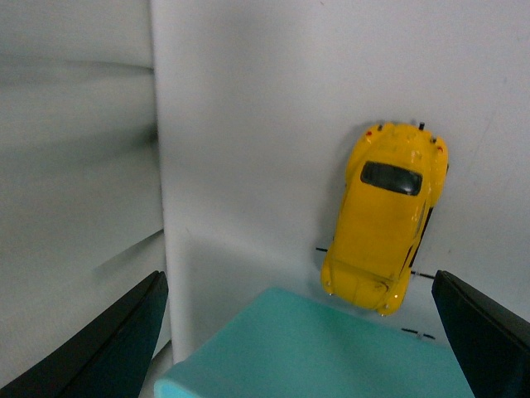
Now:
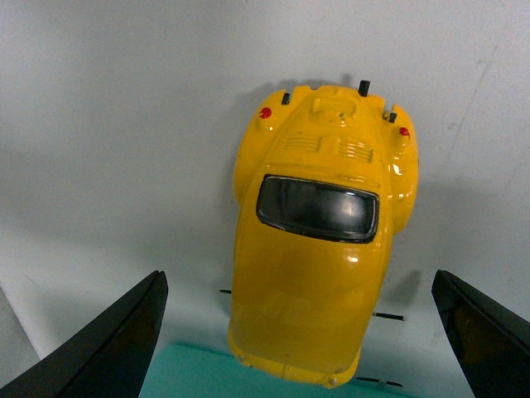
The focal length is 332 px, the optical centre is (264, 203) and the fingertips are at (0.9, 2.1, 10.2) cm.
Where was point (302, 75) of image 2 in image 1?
[389, 118]
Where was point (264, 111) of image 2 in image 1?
[368, 133]
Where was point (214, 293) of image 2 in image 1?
[312, 250]
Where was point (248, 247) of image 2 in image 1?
[354, 194]
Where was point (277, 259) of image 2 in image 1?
[367, 200]
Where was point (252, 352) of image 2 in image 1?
[340, 264]
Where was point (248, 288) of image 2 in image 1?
[349, 215]
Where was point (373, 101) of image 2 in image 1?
[425, 133]
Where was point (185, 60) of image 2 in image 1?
[327, 104]
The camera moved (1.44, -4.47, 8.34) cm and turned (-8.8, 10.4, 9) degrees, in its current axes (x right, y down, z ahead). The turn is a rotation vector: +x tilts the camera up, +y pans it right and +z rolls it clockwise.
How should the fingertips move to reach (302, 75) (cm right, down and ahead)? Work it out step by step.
Match in image 1: (389, 118)
Lens distortion: small
Corrected for the turn = (389, 118) rotated by (8.8, -10.4, -9) degrees = (310, 52)
Disparity in y = 52 − 75 = -23 px
Pixels from centre = 52 − 203 = -151 px
Depth = (focal length × move down − pixels from centre × move ahead) ÷ disparity = (332 × (-4.47) − (-151) × 8.34) ÷ (-23) = (-1484.04 − (-1259.34)) ÷ (-23) = -224.7 ÷ (-23) = 9.8 cm
Right of the camera = (x − centre x) × depth ÷ focal length = (302 − 264) × 9.8 ÷ 332 = 1.1 cm
Down from the camera = (y − centre y) × depth ÷ focal length = (75 − 203) × 9.8 ÷ 332 = -3.8 cm
From the fingertips = (right, down, depth) − fingertips = (1.1, -3.8, 9.8) − (0.9, 2.1, 10.2) = (0.2, -5.9, -0.4) cm
Between the fingers? no
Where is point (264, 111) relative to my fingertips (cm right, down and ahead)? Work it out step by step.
Match in image 1: (368, 133)
Lens distortion: small
Corrected for the turn = (368, 133) rotated by (8.8, -10.4, -9) degrees = (292, 70)
Disparity in y = 70 − 111 = -41 px
Pixels from centre = 70 − 203 = -133 px
Depth = (focal length × move down − pixels from centre × move ahead) ÷ disparity = (332 × (-4.47) − (-133) × 8.34) ÷ (-41) = (-1484.04 − (-1109.22)) ÷ (-41) = -374.82 ÷ (-41) = 9.1 cm
Right of the camera = (x − centre x) × depth ÷ focal length = (264 − 264) × 9.1 ÷ 332 = 0.0 cm
Down from the camera = (y − centre y) × depth ÷ focal length = (111 − 203) × 9.1 ÷ 332 = -2.5 cm
From the fingertips = (right, down, depth) − fingertips = (0.0, -2.5, 9.1) − (0.9, 2.1, 10.2) = (-0.9, -4.6, -1.1) cm
Between the fingers? no
